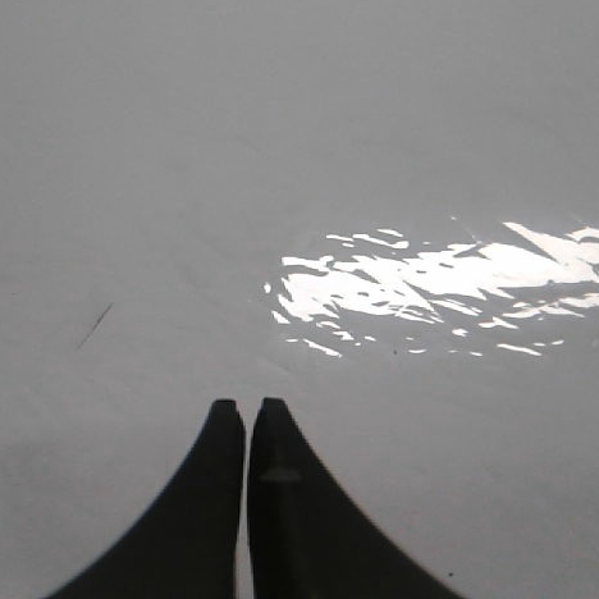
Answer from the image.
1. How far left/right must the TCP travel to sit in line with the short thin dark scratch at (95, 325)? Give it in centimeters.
Around 4.6 cm left.
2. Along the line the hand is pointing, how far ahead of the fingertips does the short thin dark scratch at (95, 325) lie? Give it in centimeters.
Roughly 8.1 cm ahead of the tips.
